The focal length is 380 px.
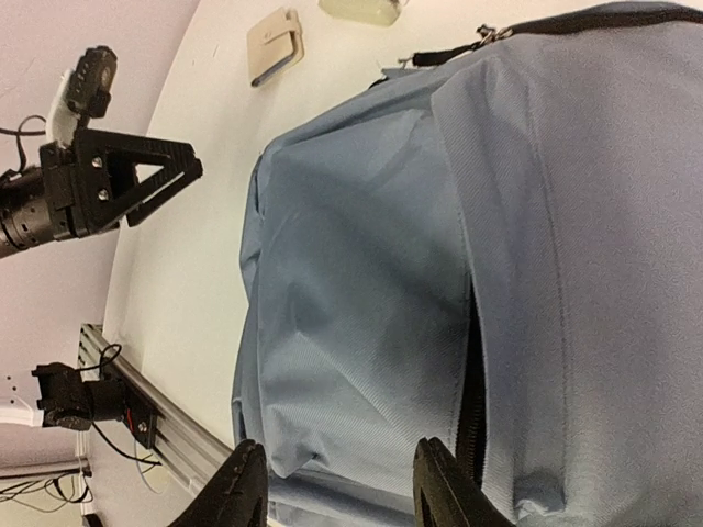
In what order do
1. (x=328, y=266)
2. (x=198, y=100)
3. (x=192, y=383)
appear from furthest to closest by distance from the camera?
(x=198, y=100), (x=192, y=383), (x=328, y=266)

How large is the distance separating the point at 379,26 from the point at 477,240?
0.993 ft

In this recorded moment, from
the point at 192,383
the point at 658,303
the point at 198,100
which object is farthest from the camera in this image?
the point at 198,100

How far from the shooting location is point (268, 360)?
19.9cm

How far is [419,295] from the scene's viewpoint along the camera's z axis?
0.179m

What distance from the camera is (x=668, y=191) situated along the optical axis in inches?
5.31

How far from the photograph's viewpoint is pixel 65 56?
45.1 centimetres

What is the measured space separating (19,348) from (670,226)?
82.6 cm

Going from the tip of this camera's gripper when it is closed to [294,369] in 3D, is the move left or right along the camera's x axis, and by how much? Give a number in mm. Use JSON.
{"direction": "left", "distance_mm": 28}

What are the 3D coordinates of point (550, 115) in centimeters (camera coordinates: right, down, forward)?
(10.8, -7.7, 16.7)

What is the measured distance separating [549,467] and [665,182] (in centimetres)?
14.8

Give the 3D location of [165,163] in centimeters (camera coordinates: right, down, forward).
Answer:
(-11.2, -6.4, 21.5)

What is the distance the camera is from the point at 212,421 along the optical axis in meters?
0.400

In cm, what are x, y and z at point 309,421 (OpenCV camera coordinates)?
(-1.8, 8.4, 19.1)

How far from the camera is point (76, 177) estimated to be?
18.2 centimetres

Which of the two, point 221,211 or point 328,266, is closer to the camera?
point 328,266

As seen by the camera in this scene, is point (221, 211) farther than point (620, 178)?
Yes

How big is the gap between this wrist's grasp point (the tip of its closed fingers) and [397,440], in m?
0.081

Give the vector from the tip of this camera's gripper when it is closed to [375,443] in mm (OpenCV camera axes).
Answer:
(13, 37, 79)

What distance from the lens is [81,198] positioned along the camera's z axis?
0.184m

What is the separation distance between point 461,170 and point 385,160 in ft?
0.177

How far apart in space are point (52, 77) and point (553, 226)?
0.710m

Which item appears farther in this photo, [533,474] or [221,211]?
[221,211]

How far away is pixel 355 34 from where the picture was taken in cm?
36.1

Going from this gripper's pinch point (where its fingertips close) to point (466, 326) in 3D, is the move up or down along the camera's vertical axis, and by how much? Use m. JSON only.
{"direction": "up", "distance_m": 0.022}

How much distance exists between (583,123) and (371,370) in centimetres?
16.5

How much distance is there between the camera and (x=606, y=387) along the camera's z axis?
0.463 ft
